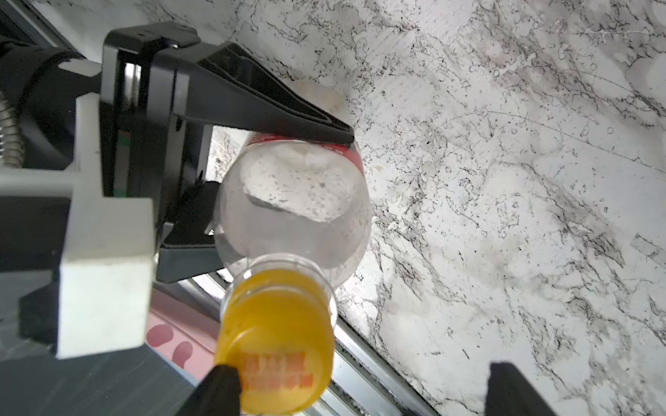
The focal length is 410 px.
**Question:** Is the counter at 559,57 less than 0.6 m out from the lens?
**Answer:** yes

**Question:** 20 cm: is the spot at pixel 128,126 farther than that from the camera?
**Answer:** no

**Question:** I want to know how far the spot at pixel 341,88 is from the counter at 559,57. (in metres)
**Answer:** 0.18 m

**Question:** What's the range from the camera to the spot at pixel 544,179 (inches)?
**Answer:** 13 in

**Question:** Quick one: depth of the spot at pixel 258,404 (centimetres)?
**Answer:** 10 cm

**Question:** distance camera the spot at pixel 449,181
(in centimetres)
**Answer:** 33 cm

